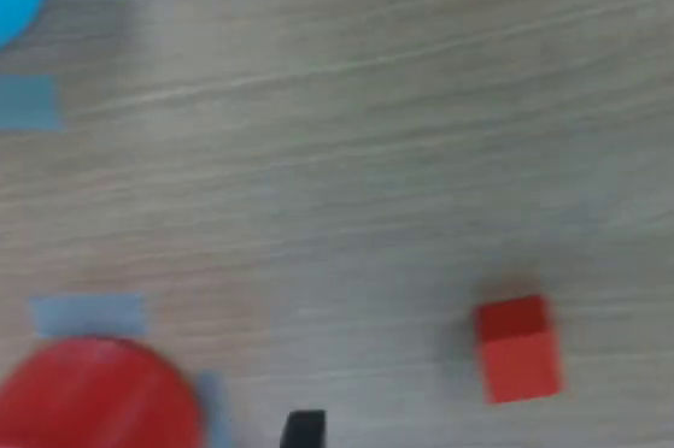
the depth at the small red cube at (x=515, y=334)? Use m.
about 0.247 meters

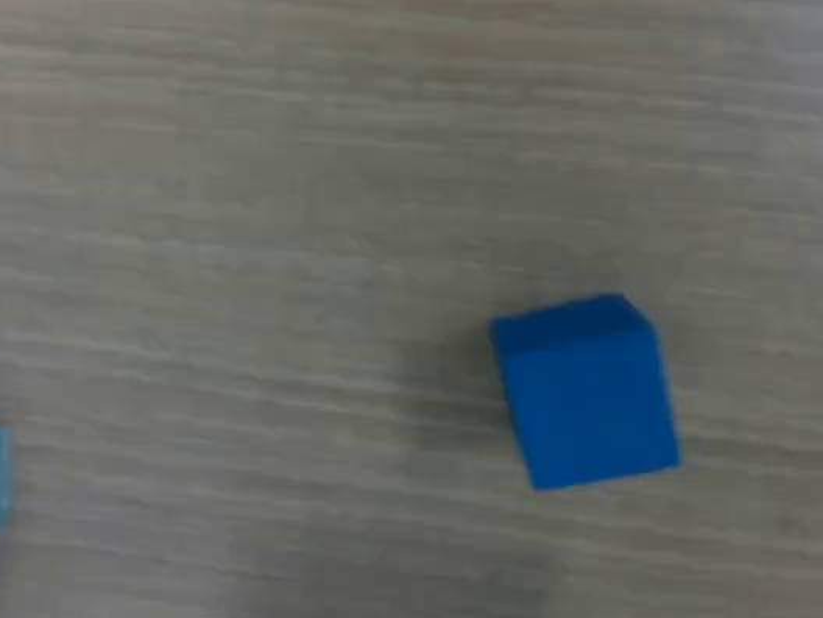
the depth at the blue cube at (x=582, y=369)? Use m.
about 0.160 meters

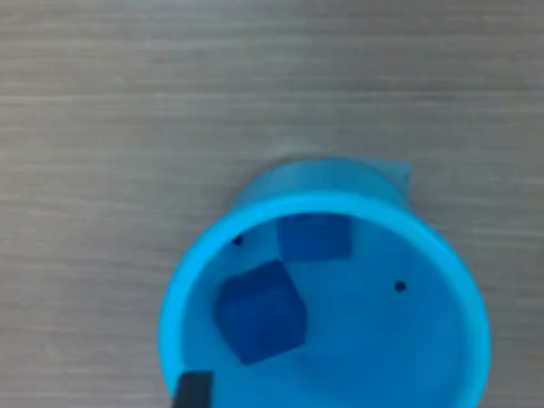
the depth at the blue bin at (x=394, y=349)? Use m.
about 0.259 meters

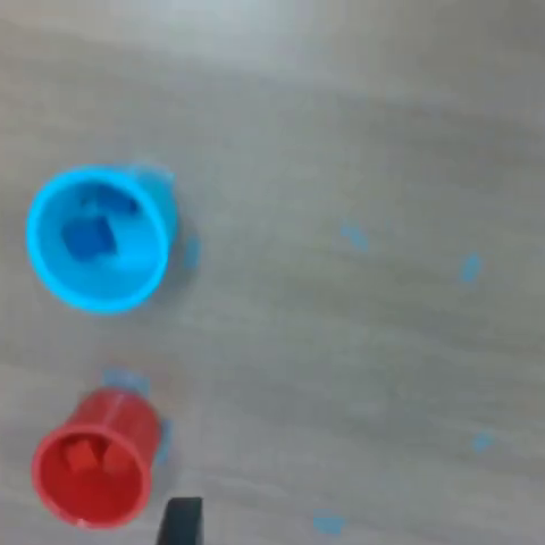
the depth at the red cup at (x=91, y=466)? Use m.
about 0.612 meters

